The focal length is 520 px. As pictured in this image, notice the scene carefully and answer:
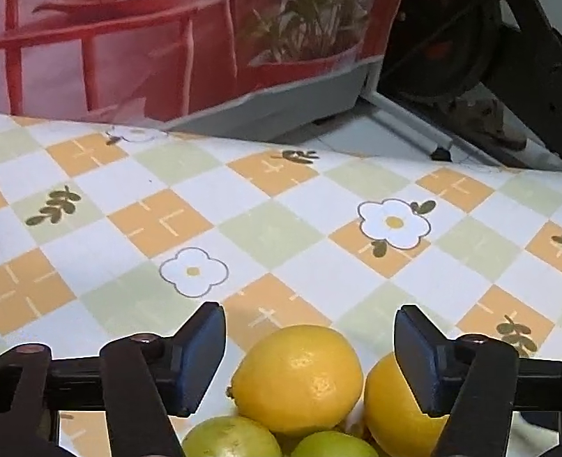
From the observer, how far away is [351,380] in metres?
0.240

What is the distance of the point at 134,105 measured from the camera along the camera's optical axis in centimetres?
87.1

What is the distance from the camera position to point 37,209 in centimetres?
35.8

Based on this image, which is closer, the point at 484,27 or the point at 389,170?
the point at 389,170

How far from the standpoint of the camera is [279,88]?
1.109 m

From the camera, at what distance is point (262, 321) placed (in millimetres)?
312

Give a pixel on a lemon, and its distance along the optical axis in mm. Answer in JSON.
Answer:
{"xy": [298, 380], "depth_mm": 231}

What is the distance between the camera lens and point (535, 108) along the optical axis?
1143 mm

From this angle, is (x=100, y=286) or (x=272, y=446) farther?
(x=100, y=286)

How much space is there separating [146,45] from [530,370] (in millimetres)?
837

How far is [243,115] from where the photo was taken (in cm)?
108.3

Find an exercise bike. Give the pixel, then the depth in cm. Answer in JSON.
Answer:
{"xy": [516, 13], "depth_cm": 107.7}

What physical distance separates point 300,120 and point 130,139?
828mm

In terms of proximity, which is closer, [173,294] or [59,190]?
[173,294]

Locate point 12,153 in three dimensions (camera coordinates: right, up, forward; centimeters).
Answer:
(-23.0, 6.1, 40.2)

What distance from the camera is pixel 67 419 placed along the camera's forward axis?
247mm

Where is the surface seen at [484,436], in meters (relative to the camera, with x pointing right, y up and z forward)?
(0.029, -0.031, 0.068)

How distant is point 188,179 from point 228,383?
0.180m

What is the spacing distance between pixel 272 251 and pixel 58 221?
0.155m
